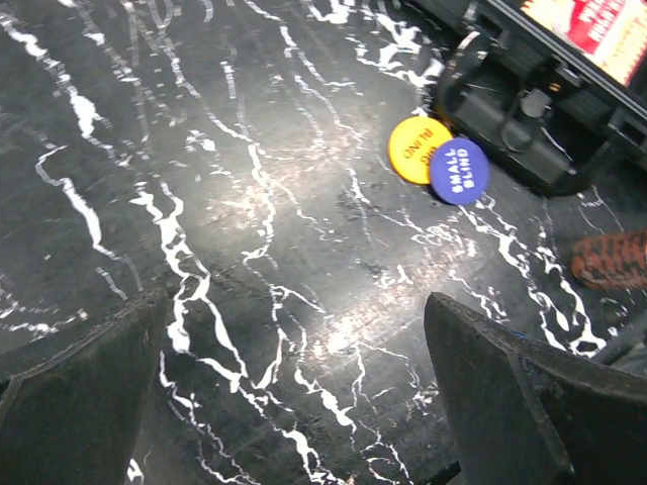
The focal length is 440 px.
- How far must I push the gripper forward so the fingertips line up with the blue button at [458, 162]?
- 16.4 cm
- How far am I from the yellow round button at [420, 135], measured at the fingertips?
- 21.1 cm
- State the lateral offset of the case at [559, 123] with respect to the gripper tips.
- right: 20.0 cm
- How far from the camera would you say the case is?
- 33.1 cm
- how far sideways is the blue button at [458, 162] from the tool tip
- right: 11.6 cm
